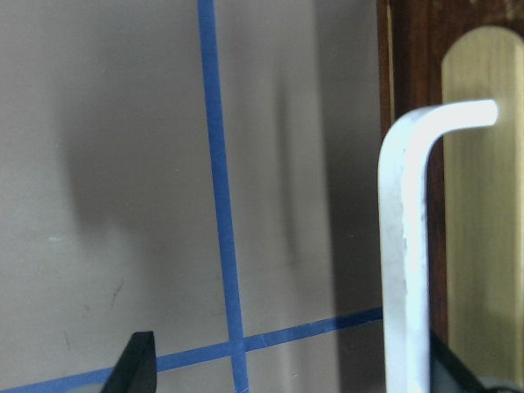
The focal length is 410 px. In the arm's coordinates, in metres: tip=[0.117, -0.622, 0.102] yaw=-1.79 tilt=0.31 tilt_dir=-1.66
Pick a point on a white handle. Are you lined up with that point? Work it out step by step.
White handle: pixel (402, 243)
Where the gripper would land: (215, 270)
Error right in the picture ≈ 0.031 m
Error up in the picture ≈ 0.042 m
Picture right, in the arm's axes = (cos(yaw), sin(yaw)) = (cos(-1.79), sin(-1.79)) = (-0.217, -0.976)
Picture up, in the arm's axes = (-sin(yaw), cos(yaw)) = (0.976, -0.217)
Move = error right × picture right + error up × picture up = 0.031 × (-0.217, -0.976) + 0.042 × (0.976, -0.217) = (0.034, -0.039) m
New position = tip + move = (0.117, -0.622) + (0.034, -0.039) = (0.151, -0.661) m
Distance to move = √(0.034² + (-0.039)²) = 0.052 m
Lined up (within 0.02 m)? 0.052 ≥ 0.02, so no
